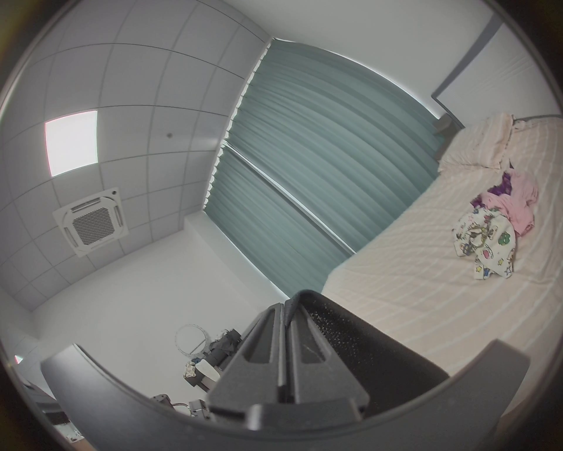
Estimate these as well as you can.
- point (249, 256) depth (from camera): 286 centimeters
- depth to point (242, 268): 271 centimeters
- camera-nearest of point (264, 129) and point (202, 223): point (264, 129)
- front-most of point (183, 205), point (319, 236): point (319, 236)
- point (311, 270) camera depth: 227 centimeters
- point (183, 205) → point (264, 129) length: 201 centimeters
